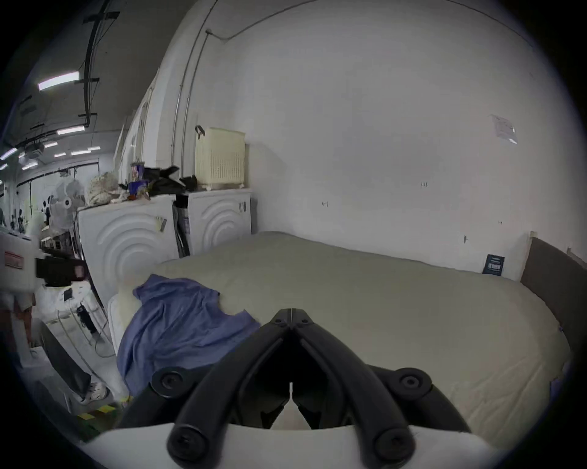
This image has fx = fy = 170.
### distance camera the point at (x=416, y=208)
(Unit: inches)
Approx. 33.8 inches

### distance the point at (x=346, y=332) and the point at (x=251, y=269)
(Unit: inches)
Approx. 18.8 inches

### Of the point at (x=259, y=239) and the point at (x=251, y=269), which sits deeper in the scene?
The point at (x=259, y=239)

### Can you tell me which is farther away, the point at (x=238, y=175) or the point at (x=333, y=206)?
The point at (x=238, y=175)

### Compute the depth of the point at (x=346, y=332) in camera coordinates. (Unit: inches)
Approx. 15.7 inches

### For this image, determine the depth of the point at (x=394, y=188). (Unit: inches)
Approx. 35.8 inches

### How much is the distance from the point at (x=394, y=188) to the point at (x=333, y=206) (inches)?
Approx. 16.4 inches

